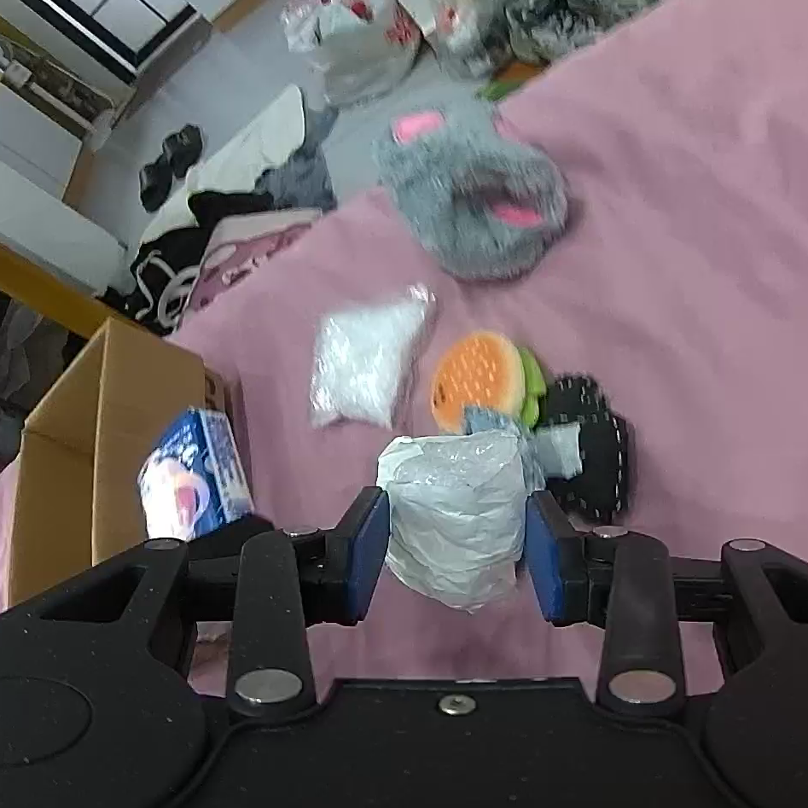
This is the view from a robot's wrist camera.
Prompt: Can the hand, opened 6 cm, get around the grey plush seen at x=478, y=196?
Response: No

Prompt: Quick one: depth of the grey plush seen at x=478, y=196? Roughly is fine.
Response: Approx. 30 cm

